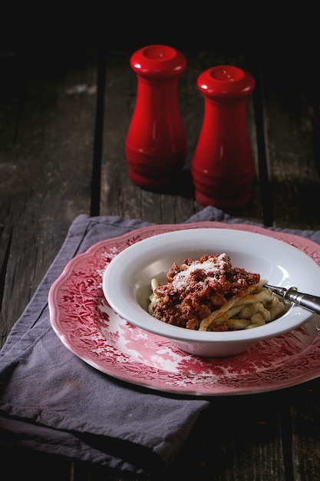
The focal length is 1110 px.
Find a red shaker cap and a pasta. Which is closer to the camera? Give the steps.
Red shaker cap: pixel (225, 82), depth ~ 115.2 cm
Pasta: pixel (214, 296), depth ~ 95.4 cm
Depths: 95.4 < 115.2
Closer to the camera: pasta
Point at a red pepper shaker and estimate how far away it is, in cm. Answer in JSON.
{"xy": [156, 118], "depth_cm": 121.4}
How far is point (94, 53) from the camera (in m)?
1.563
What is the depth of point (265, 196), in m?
1.261
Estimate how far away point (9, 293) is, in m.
1.091
